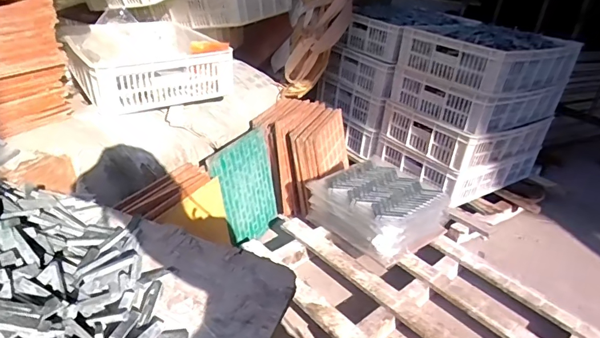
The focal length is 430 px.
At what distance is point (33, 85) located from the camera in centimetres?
93.3

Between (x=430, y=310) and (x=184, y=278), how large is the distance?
2.449 feet

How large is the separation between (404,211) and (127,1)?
106.9 centimetres

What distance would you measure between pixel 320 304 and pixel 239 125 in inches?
24.08

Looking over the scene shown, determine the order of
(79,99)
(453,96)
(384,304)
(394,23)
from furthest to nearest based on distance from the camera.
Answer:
(394,23)
(453,96)
(79,99)
(384,304)

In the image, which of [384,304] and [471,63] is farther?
[471,63]

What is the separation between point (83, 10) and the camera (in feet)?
5.12

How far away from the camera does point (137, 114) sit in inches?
44.27

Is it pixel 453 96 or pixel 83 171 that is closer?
pixel 83 171

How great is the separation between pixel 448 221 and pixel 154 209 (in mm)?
949

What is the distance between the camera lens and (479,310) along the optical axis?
3.599ft

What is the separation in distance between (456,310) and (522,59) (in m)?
0.73

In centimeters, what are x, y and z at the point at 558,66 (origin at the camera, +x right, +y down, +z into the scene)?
(83.7, -33.2, 139.5)

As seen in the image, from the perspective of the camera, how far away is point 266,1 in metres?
1.57

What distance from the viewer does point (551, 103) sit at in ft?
4.98

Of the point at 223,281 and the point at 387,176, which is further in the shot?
the point at 387,176

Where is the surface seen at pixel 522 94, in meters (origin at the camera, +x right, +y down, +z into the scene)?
(0.711, -0.238, 1.377)

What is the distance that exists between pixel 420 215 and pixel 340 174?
10.61 inches

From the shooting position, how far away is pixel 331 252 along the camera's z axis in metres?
1.22

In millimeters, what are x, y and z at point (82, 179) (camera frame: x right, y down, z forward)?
(-452, 22, 893)

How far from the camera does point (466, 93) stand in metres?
1.40

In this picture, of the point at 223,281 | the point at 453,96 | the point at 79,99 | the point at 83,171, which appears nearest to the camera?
the point at 223,281

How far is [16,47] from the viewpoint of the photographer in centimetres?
88.4
